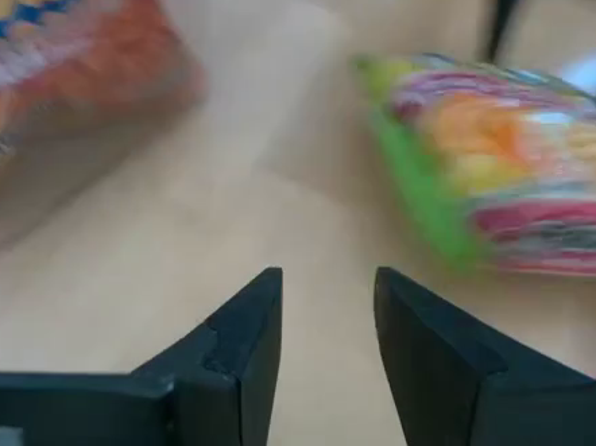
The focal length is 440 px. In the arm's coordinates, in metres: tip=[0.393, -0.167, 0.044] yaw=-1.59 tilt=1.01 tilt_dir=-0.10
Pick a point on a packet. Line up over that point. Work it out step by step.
Packet: at (580, 223)
Going straight down, the gripper lands at: (294, 358)
Offset right in the picture ≈ 0.076 m
Offset up in the picture ≈ 0.021 m
Picture right, in the arm's axes = (cos(yaw), sin(yaw)) = (cos(-1.59), sin(-1.59)) = (-0.019, -1.000)
Picture up, in the arm's axes = (-sin(yaw), cos(yaw)) = (1.000, -0.019)
Move = offset right × picture right + offset up × picture up = 0.076 × (-0.019, -1.000) + 0.021 × (1.000, -0.019) = (0.020, -0.076) m
Goal = tip + move = (0.393, -0.167) + (0.020, -0.076) = (0.413, -0.243) m
Length of the move = √(0.020² + (-0.076)²) = 0.079 m
Lined up already (within 0.02 m)? 0.079 ≥ 0.02, so no
